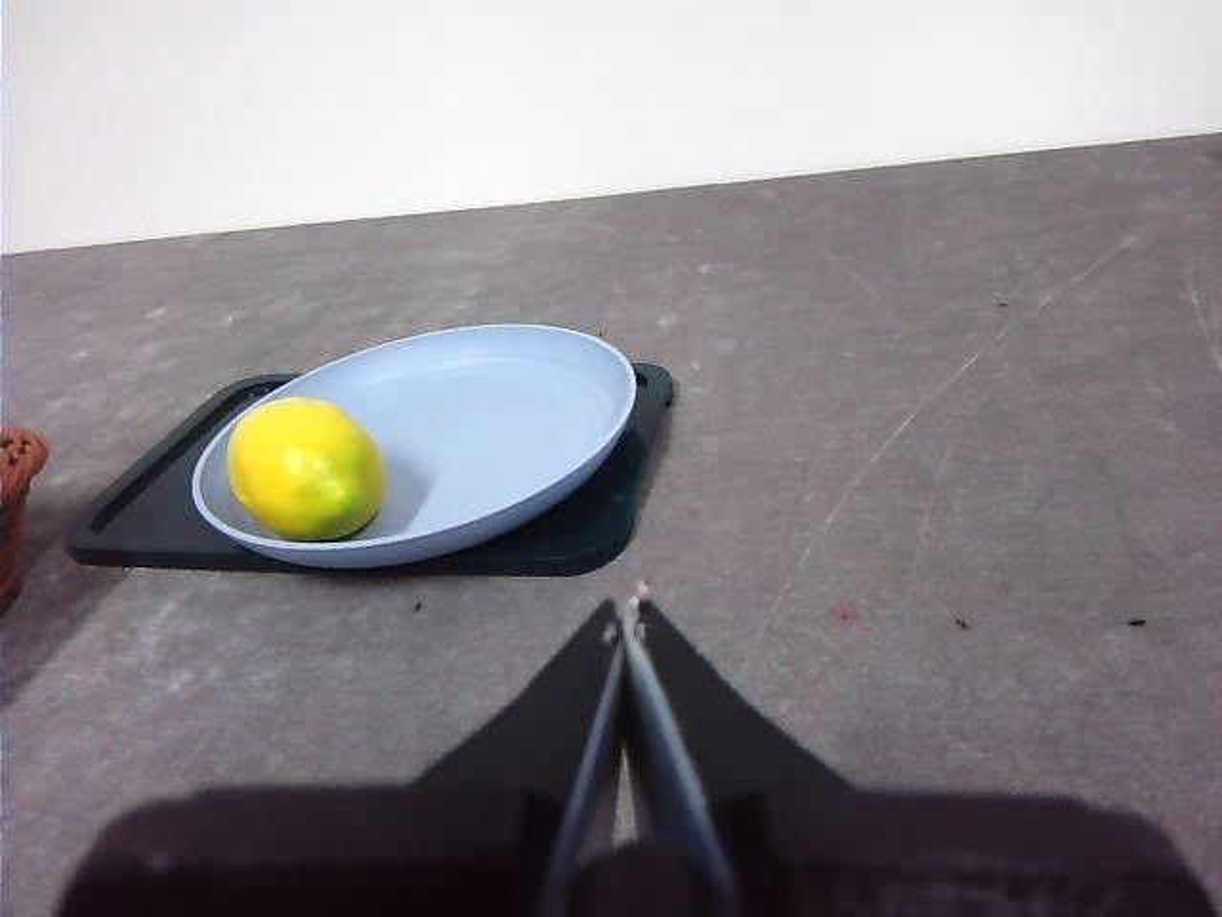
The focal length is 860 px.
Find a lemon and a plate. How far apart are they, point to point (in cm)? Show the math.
Lemon: pixel (308, 469), depth ≈ 32.8 cm
Plate: pixel (493, 419), depth ≈ 42.6 cm
Offset across the image ≈ 6.0 cm
Depth offset = 42.6 − 32.8 = 9.8 cm
Straight-line distance = √(offset across the image² + depth offset²) = √(6.0² + 9.8²) = 11.5 cm
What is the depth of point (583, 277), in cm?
60.9
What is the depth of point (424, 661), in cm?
30.9
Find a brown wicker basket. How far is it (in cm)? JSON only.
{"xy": [23, 447], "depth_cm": 35.8}
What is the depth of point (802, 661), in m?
0.283
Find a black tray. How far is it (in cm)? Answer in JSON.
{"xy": [142, 524], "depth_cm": 40.5}
